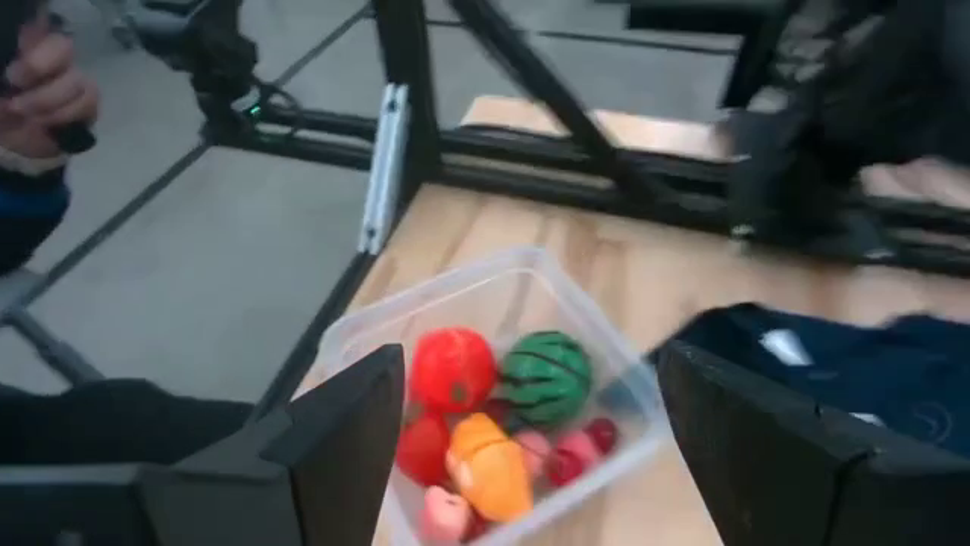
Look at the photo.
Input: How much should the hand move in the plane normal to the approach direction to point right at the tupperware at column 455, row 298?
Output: 3.4 cm to the left, 8.1 cm down
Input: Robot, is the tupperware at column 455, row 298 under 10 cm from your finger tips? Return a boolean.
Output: false
